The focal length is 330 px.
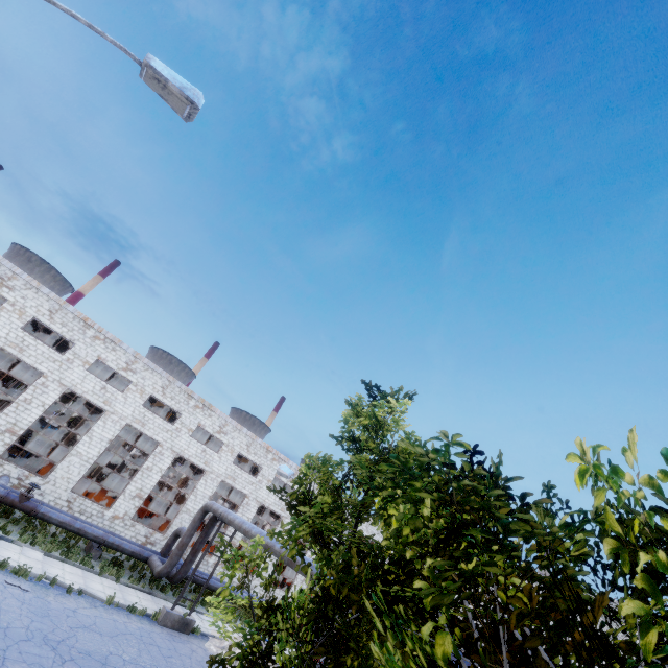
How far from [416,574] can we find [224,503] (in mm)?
71497

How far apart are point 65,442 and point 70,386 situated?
1827 centimetres

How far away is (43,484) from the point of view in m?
21.3

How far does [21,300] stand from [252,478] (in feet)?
71.4

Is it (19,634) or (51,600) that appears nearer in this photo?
(19,634)

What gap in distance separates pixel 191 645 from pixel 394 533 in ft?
57.4

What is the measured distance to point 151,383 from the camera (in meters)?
26.1

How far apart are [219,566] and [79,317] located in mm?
22187

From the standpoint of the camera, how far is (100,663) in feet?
35.9

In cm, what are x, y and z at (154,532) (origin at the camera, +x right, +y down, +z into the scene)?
(-1328, 1475, 2478)

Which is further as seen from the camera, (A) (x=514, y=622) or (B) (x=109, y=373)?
(B) (x=109, y=373)

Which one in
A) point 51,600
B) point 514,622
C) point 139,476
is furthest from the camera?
point 139,476

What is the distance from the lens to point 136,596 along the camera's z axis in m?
17.4

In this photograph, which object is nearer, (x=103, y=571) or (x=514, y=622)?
(x=514, y=622)

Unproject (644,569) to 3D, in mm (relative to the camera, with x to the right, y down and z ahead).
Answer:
(4503, 3413, 4844)

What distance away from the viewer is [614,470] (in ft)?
6.55

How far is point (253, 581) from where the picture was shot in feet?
94.5

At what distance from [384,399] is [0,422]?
2513cm

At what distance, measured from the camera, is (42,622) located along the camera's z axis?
11.3 metres

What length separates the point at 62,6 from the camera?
4328 millimetres

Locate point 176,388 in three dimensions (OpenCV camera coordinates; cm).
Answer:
(-1281, 447, 2723)

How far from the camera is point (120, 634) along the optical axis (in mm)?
13227

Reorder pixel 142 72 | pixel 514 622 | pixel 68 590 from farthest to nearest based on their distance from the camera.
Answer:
pixel 68 590 > pixel 142 72 > pixel 514 622
